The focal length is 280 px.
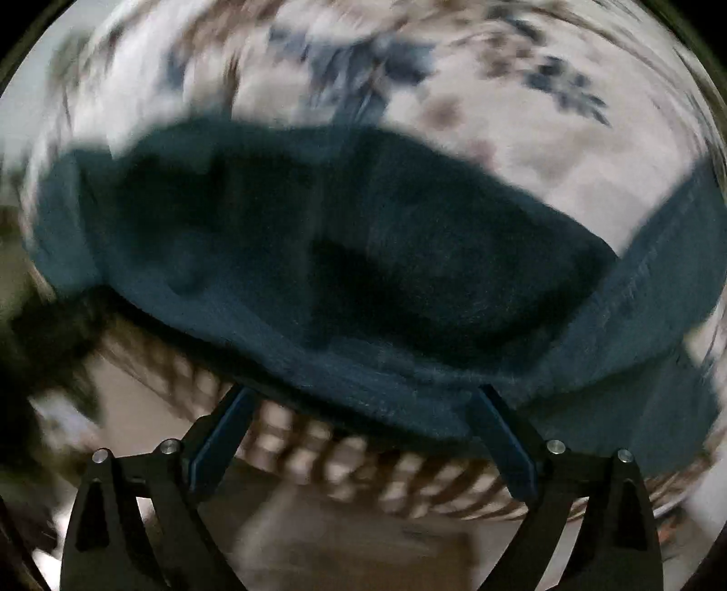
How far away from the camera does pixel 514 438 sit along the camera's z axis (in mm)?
74

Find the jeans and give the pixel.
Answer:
[364,273]

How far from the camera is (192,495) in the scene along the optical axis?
2.05 inches

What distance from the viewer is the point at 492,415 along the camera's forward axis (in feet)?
0.30

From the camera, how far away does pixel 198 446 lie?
67 millimetres

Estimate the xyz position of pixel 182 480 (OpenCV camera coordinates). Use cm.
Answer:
(-4.9, 4.7, 5.4)

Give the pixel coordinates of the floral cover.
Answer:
(545, 114)

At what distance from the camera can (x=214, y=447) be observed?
72 millimetres

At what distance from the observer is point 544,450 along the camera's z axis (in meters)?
0.06

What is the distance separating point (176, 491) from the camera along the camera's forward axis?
4.6 cm

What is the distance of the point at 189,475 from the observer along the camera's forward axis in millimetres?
56
